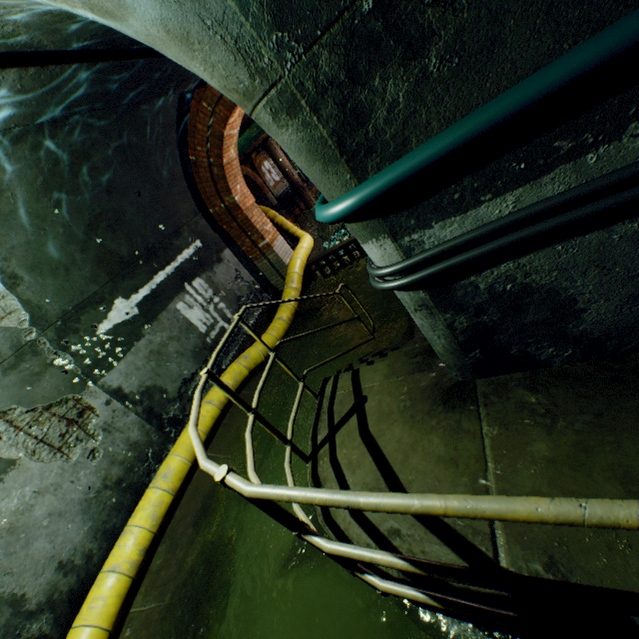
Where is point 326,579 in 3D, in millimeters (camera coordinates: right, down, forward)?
(70, 2429, 2984)

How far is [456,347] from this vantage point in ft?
7.36

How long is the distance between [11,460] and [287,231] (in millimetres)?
8492

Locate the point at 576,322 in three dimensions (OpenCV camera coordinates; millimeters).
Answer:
(1494, 20, 1856)

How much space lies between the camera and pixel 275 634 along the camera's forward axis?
2.91 m

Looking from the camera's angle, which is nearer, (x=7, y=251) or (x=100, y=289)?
(x=7, y=251)

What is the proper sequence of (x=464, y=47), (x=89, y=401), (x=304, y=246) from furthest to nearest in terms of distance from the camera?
(x=304, y=246) > (x=89, y=401) > (x=464, y=47)

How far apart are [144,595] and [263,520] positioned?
156cm

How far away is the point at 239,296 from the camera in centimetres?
745

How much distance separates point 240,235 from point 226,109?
2.56m

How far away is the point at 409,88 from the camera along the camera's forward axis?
1316mm

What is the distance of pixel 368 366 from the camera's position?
3271 mm

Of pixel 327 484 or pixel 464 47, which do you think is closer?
pixel 464 47

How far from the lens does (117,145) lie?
15.9 feet

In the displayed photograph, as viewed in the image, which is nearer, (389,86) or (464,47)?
(464,47)

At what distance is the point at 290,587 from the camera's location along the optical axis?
3.14 meters

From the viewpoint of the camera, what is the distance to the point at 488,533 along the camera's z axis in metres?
1.67

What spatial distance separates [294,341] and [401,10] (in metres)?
5.91

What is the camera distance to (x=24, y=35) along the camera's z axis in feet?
8.01

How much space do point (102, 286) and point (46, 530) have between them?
3.25 metres

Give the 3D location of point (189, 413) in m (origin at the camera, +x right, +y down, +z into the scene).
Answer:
(-2.28, 1.65, 5.59)

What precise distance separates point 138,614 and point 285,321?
15.8 ft

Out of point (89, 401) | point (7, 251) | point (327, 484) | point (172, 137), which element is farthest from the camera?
point (172, 137)
